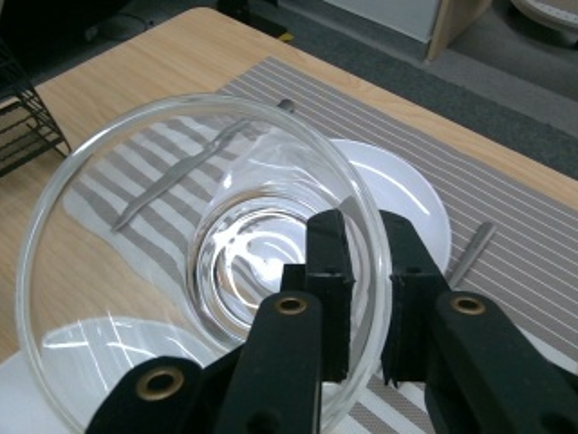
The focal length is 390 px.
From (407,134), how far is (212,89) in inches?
9.37

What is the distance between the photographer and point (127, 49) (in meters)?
0.532

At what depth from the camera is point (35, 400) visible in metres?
0.278

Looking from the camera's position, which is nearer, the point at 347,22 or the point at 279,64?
the point at 279,64

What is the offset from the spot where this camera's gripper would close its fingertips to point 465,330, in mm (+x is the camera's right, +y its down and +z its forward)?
(11, 12, -48)

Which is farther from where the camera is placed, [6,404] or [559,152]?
[559,152]

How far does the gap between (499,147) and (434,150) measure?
7.5cm

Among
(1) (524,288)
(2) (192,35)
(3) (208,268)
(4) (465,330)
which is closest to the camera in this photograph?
(4) (465,330)

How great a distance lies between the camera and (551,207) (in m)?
0.365

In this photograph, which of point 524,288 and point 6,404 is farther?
point 524,288

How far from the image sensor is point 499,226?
353mm

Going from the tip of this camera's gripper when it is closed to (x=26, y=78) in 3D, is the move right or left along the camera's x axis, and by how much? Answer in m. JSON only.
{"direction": "left", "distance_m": 0.237}

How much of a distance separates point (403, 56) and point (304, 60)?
116.3 centimetres

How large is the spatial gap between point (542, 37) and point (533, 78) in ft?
1.043

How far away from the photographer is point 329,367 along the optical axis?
79 mm

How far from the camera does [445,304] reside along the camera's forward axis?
7.1cm

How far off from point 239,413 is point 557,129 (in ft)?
5.082

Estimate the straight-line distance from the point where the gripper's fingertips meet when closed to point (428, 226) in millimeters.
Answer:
252

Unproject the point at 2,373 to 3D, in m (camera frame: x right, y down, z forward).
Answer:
(-0.188, 0.103, 0.273)

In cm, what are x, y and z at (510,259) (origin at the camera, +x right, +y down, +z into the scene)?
(19.7, 3.8, 33.2)

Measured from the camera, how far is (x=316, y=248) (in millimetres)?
89

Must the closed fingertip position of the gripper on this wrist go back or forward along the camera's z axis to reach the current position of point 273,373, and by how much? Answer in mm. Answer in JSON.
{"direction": "back", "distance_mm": 55}

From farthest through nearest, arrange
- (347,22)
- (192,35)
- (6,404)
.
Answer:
(347,22) > (192,35) > (6,404)

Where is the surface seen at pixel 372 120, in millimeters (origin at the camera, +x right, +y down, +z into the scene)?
(97, -111, 442)

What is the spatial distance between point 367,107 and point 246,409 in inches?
17.46

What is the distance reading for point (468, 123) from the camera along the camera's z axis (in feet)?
4.191

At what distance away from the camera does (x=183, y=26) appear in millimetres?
564
